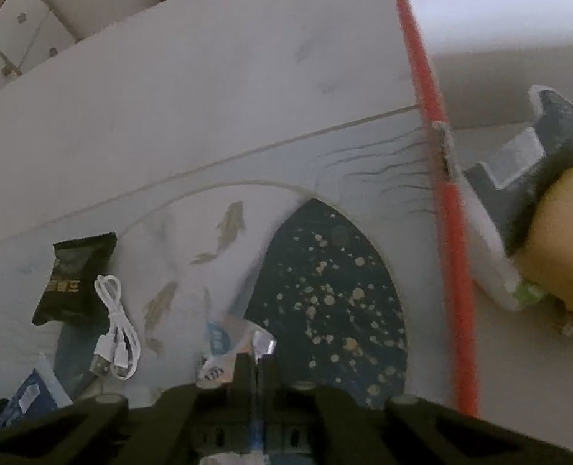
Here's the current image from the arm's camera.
Determine whether point (142, 267) or point (479, 432) is closer to the camera. Tell me briefly.
Point (479, 432) is the nearer one.
Give me the range from the camera to point (414, 345). Answer in cm. Tell me briefly.
I'd say 23.2 centimeters.
Estimate the distance that separates point (498, 9) and point (142, 267). Answer in cm. Tell me briefly.
I get 27.9 centimeters.
Tell me how much more distant point (3, 255) is than point (498, 9). Answer in cm. Tell me briefly.
18.1 centimeters farther.
Could you work out the distance between point (479, 432) and point (537, 340)? Answer in cm. Tell me briefly.
The distance is about 16.3 centimeters.
Distance between point (414, 345) and point (3, 255) please
Answer in cm. Tell me briefly.
~37.3 centimeters
What's the distance from my viewpoint to point (537, 340)? Answer in cm. Tell me briefly.
It's 20.6 centimeters away.
From the camera, how far is point (525, 135)? Answer in cm. Tell me briefly.
I'd estimate 18.8 centimeters.
